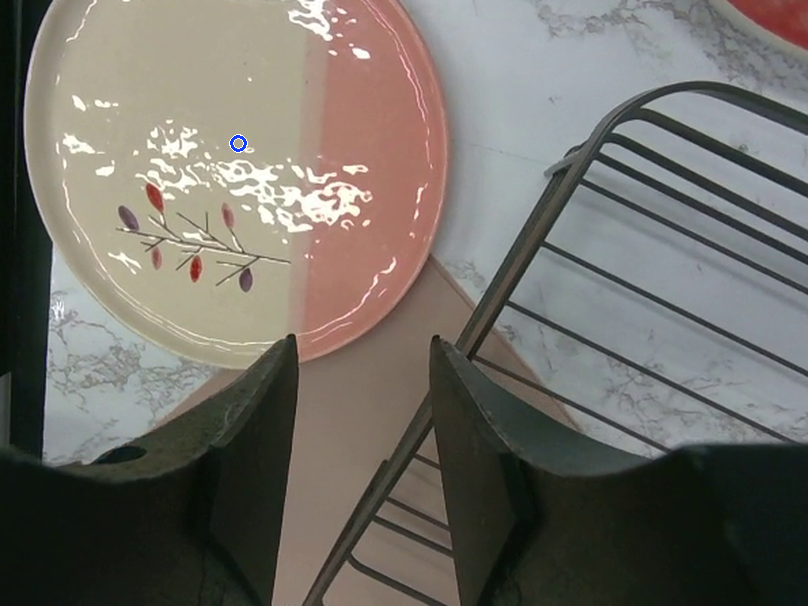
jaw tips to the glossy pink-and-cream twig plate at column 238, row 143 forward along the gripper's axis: 134 mm
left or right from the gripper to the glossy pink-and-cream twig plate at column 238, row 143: left
